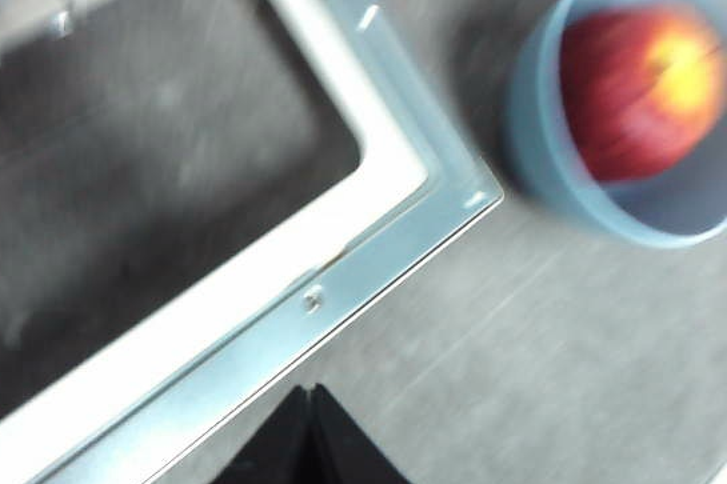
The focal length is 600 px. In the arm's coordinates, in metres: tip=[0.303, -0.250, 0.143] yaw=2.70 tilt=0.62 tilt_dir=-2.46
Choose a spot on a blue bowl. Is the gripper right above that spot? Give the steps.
Blue bowl: at (675, 208)
Going straight down, the gripper lands at: (242, 392)
Offset right in the picture ≈ 0.195 m
Offset up in the picture ≈ 0.078 m
Picture right, in the arm's axes = (cos(yaw), sin(yaw)) = (cos(2.70), sin(2.70)) = (-0.904, 0.427)
Picture up, in the arm's axes = (-sin(yaw), cos(yaw)) = (-0.427, -0.904)
Move = offset right · picture right + offset up · picture up = 0.195 · (-0.904, 0.427) + 0.078 · (-0.427, -0.904) = (-0.210, 0.013) m
New position = tip + move = (0.303, -0.250) + (-0.210, 0.013) = (0.093, -0.237) m
Length of the move = √((-0.210)² + 0.013²) = 0.210 m
Lined up (within 0.02 m)? 0.210 ≥ 0.02, so no
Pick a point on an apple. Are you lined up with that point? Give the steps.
Apple: at (644, 67)
Going straight down, the gripper lands at: (242, 392)
Offset right in the picture ≈ 0.149 m
Offset up in the picture ≈ 0.122 m
Picture right, in the arm's axes = (cos(yaw), sin(yaw)) = (cos(2.70), sin(2.70)) = (-0.904, 0.427)
Picture up, in the arm's axes = (-sin(yaw), cos(yaw)) = (-0.427, -0.904)
Move = offset right · picture right + offset up · picture up = 0.149 · (-0.904, 0.427) + 0.122 · (-0.427, -0.904) = (-0.187, -0.047) m
New position = tip + move = (0.303, -0.250) + (-0.187, -0.047) = (0.116, -0.297) m
Length of the move = √((-0.187)² + (-0.047)²) = 0.193 m
Lined up (within 0.02 m)? 0.193 ≥ 0.02, so no
